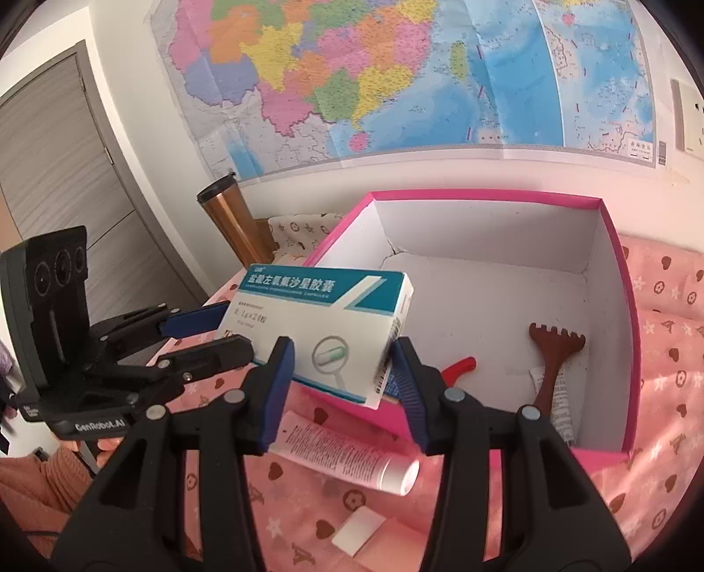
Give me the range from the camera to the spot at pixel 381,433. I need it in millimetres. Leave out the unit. 215
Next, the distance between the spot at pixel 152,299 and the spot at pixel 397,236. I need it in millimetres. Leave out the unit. 1382
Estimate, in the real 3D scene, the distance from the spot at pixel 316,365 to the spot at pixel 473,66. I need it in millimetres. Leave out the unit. 315
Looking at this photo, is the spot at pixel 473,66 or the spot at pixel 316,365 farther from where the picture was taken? spot at pixel 473,66
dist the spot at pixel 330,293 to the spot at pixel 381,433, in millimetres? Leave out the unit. 161
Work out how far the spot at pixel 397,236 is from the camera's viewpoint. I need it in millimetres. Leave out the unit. 375
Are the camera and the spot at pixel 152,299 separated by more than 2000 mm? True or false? False.
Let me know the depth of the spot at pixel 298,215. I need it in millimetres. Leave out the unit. 522
